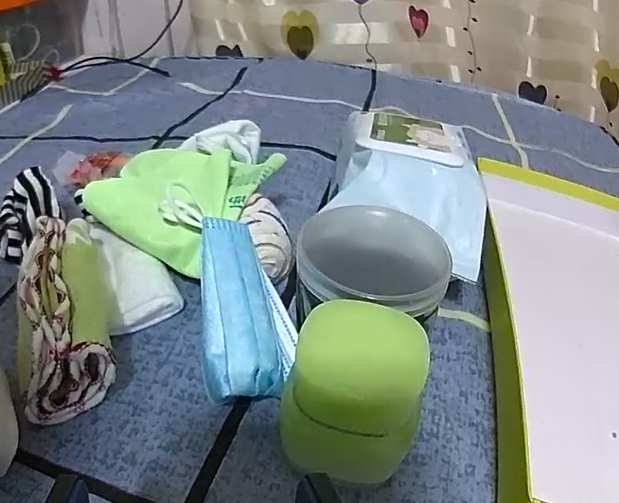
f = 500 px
How far off is the point at (x=234, y=311) from whoever took this picture in centimetres? Number only. 20.8
what depth is the point at (x=21, y=131) at
Measure in centimetres. Number only. 49.0
In terms of distance to the camera, which is greater: the point at (x=461, y=396) or the point at (x=204, y=13)? point at (x=204, y=13)
How far from the camera would you say the point at (x=205, y=173) is in centimetres? Number only. 27.9
What's the depth to the point at (x=475, y=459) in centimetres? Number only. 20.3
Give the depth of the point at (x=500, y=444) relative to the camera. Measure in centimetres. Number only. 20.4
